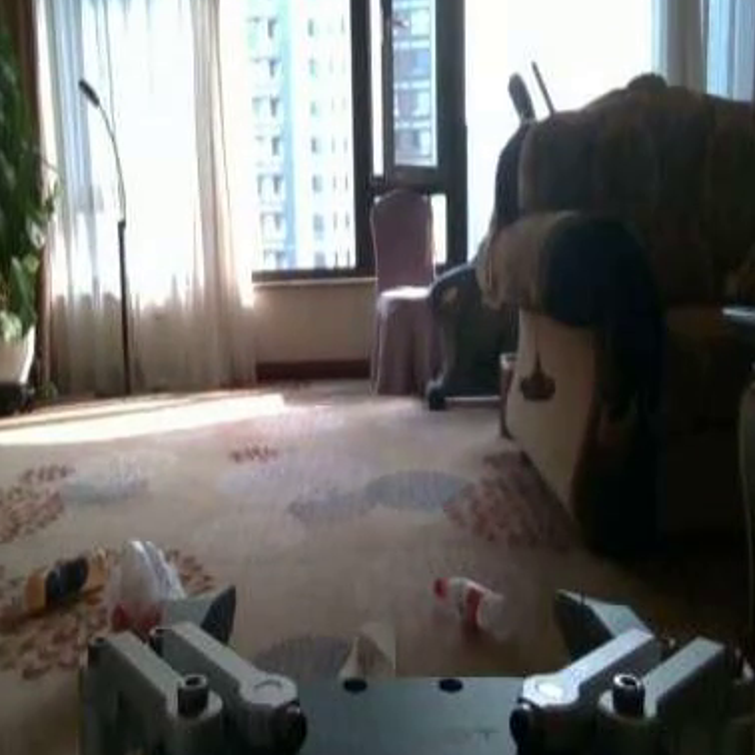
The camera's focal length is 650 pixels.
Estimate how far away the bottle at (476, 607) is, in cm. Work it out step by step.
Physical span ≈ 18.3 cm
Edge pixels: (434, 587), (509, 624)
Span in pixels = √((509 - 434)² + (624 - 587)²) = 84 px
Distance from the camera = focal length · physical span / span in pixels = 650 · 18.3 / 84 = 141.6 cm
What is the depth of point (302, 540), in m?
1.820
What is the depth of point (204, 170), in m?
3.998
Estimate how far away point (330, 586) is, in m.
1.563
